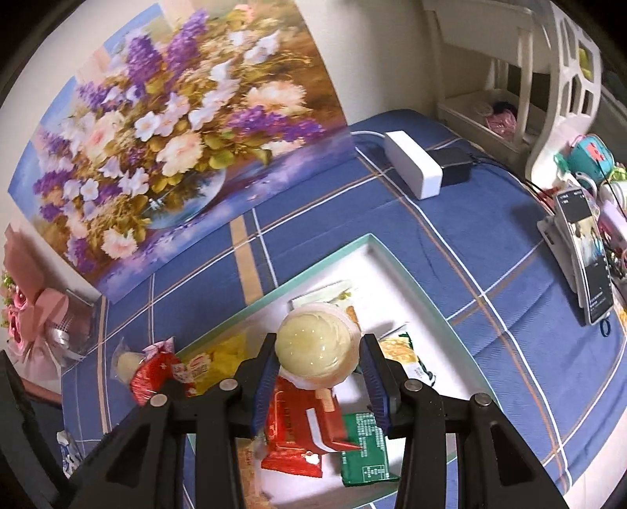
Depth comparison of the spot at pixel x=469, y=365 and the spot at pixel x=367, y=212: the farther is the spot at pixel x=367, y=212.
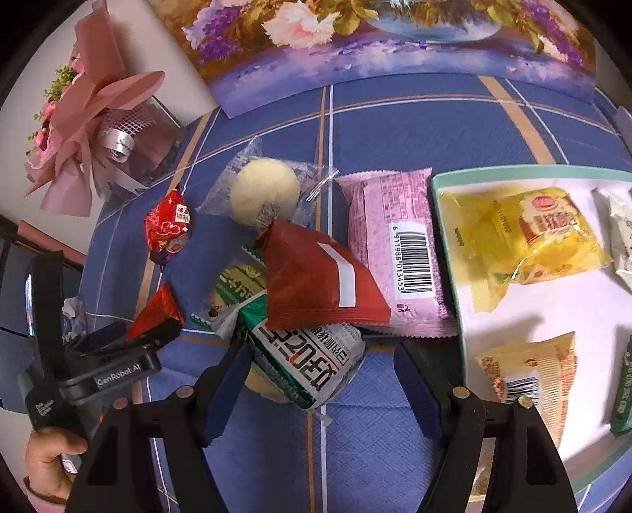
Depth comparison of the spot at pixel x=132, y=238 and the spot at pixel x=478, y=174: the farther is the spot at pixel x=132, y=238.
